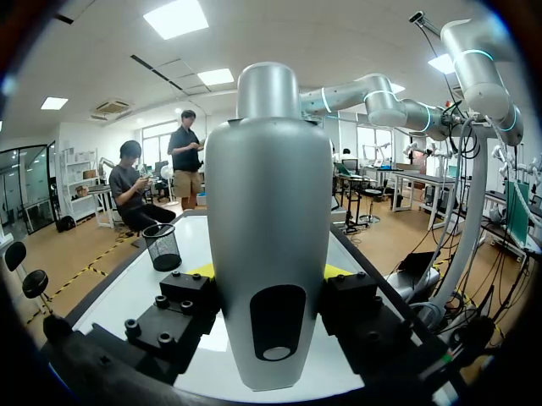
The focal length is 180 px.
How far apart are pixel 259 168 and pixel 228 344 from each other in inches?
9.91

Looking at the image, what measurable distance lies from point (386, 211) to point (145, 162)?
283.92 inches

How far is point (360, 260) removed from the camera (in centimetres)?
38.5

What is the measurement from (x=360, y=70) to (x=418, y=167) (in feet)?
13.17

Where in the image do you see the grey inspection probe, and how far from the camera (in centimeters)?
(270,229), 6.4 centimeters

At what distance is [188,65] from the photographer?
2043 mm

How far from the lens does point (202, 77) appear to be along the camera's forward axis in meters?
2.57

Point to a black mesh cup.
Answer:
[162,245]

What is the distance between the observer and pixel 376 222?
2481 millimetres

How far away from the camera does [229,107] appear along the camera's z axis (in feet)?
15.19

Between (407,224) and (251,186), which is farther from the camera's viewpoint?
(407,224)

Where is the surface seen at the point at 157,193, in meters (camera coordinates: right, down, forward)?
(-3.514, -0.144, 4.740)

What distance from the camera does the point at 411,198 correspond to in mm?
2857

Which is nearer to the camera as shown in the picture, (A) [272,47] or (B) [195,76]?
(A) [272,47]

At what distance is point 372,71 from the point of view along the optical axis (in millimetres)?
2237

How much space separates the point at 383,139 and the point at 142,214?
250.92 inches

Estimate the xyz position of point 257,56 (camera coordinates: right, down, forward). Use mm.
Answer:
(-214, -2187, 2118)

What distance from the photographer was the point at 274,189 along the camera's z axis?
0.205ft

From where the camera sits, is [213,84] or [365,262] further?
[213,84]
